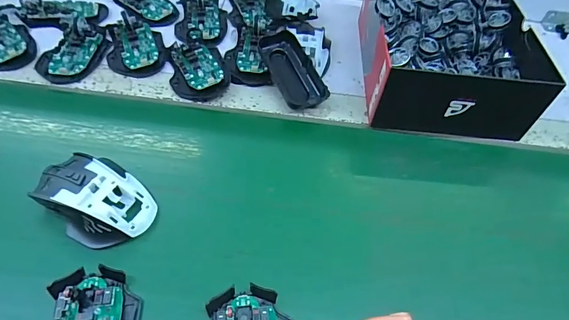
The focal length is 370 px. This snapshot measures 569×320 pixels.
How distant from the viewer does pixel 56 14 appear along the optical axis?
531 mm

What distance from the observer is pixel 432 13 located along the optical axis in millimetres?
494

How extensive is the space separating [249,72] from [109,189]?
22.8 cm

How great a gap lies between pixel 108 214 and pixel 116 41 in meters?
0.286

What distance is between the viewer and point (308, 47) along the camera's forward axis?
1.648ft

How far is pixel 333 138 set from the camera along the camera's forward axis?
45.0cm

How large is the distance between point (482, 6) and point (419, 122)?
207mm

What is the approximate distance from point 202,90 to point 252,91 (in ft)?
0.203

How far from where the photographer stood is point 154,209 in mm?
358

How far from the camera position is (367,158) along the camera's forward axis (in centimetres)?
43.7

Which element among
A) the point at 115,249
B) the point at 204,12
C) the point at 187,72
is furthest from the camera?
the point at 204,12

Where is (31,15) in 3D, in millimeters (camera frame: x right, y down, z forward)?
(-354, -203, 523)

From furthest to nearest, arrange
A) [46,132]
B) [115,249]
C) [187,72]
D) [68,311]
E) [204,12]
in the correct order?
[204,12]
[187,72]
[46,132]
[115,249]
[68,311]

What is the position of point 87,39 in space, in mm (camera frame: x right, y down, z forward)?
(-266, -163, 505)

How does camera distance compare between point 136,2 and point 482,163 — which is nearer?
point 482,163

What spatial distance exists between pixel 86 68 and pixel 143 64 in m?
0.072

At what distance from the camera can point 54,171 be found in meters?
0.356

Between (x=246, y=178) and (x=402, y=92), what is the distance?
7.89 inches

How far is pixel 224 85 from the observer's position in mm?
471

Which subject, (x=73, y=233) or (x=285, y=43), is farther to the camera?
(x=285, y=43)

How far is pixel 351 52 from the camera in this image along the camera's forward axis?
0.548 m

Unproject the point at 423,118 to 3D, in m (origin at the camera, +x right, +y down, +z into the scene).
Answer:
(0.164, -0.049, 0.441)

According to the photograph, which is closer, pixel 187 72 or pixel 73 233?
pixel 73 233
